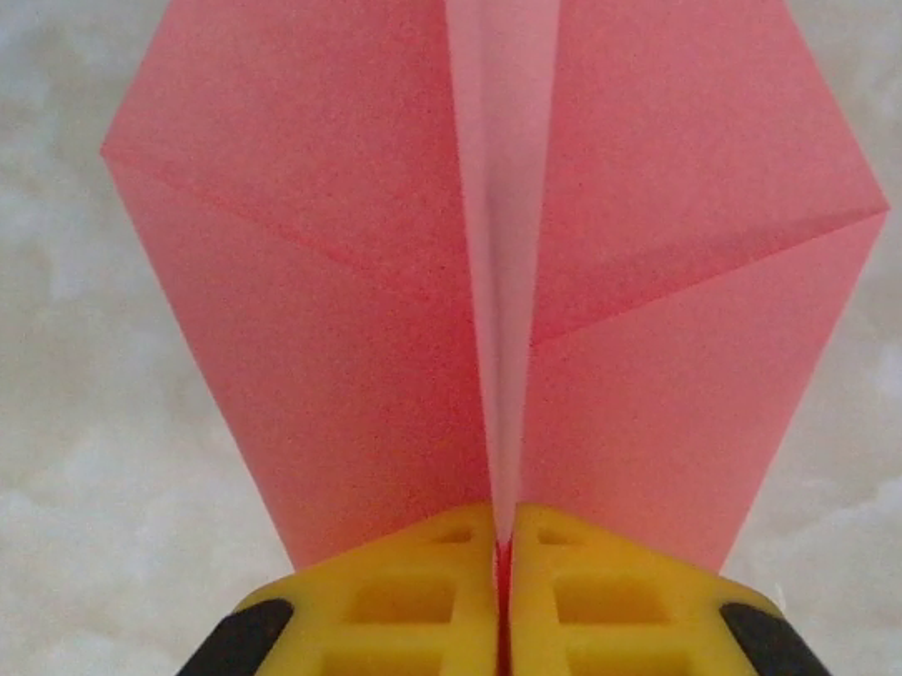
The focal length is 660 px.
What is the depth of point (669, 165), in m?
0.12
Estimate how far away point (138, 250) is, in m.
0.12
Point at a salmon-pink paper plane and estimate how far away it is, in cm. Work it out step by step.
Pixel: (558, 82)
Opposite edges: (138, 228), (879, 228)
Size in pixels = 879 - 138 = 741 px
Actual size ≈ 13.9 cm
Depth = focal length * actual size / size in pixels = 660 * 13.9 / 741 = 12.4 cm
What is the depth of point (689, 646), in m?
0.06
